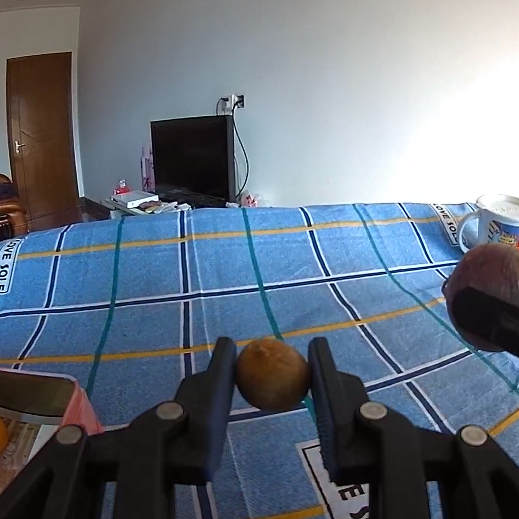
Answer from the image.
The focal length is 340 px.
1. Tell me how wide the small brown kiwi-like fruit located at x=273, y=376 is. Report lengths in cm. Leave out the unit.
2.6
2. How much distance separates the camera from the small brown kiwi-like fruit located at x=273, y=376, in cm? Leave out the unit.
10.5
